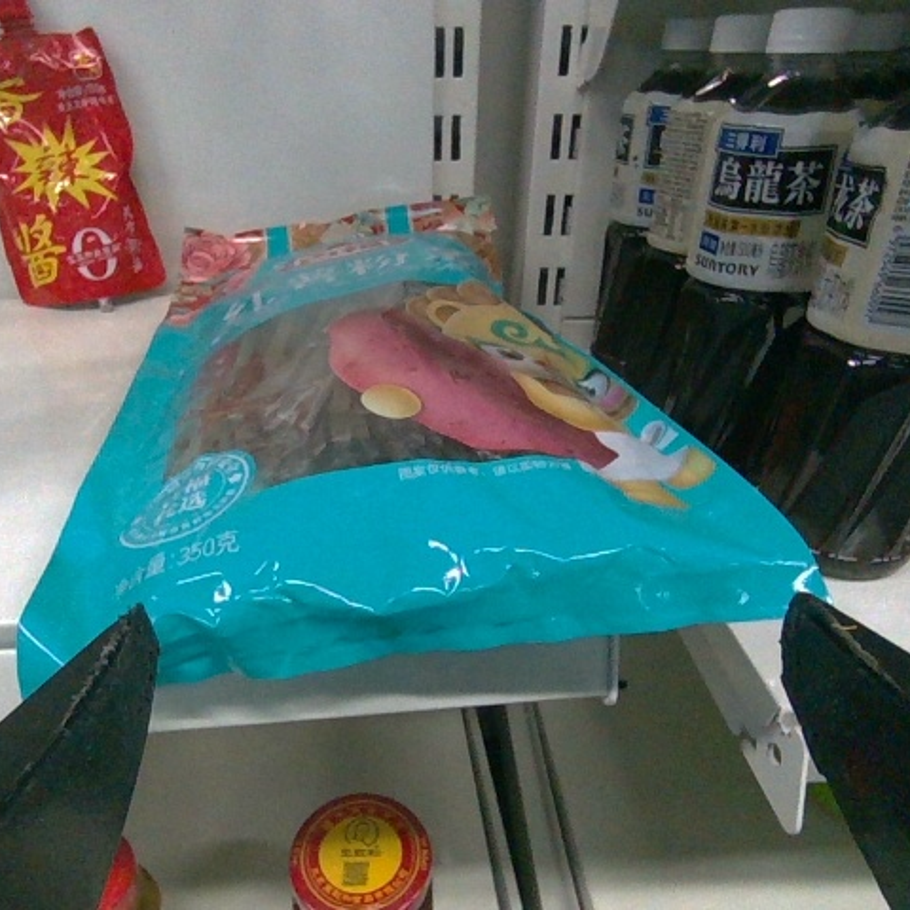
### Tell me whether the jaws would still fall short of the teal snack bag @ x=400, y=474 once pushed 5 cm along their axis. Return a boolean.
True

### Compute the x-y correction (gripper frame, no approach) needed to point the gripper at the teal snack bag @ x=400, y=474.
0.7 cm left / 3.9 cm down

